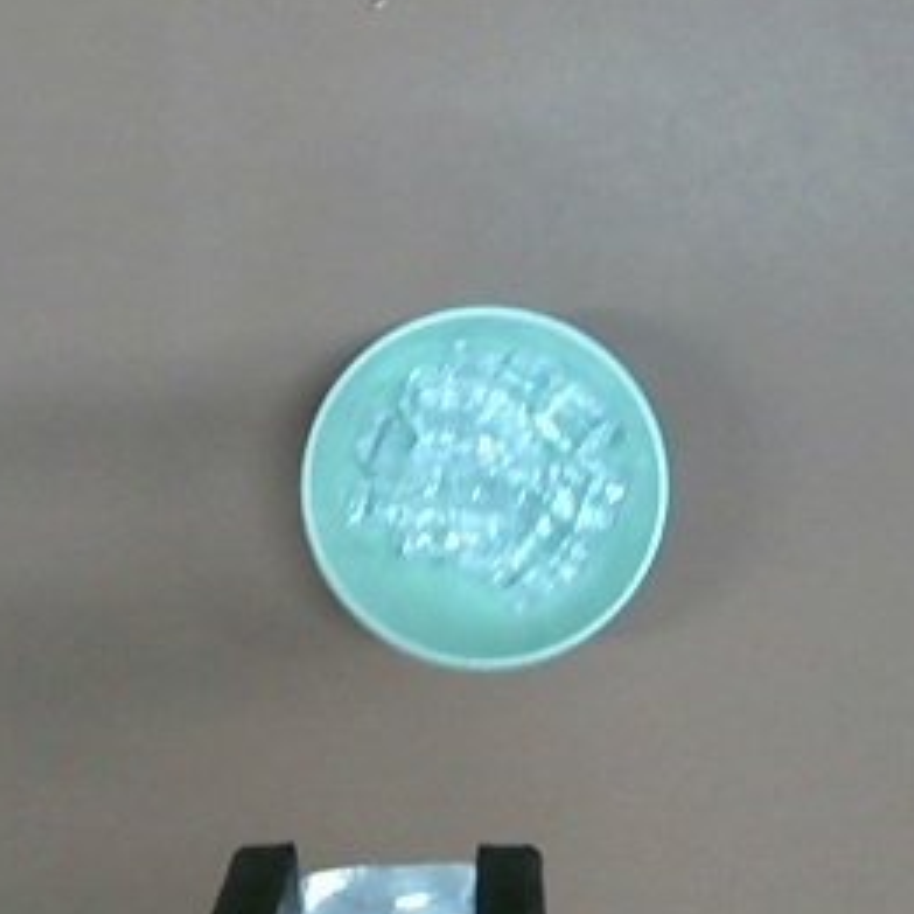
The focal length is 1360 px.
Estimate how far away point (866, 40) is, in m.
0.525
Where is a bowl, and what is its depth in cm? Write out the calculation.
Position in the image: (488, 488)
Opposite edges: (302, 490), (667, 490)
Apparent span = 667 - 302 = 365 px
Actual span ≈ 13.9 cm
Depth = focal length × actual span / apparent span = 1360 × 13.9 / 365 = 51.8 cm
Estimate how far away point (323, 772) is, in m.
0.572
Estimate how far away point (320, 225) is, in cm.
53.9
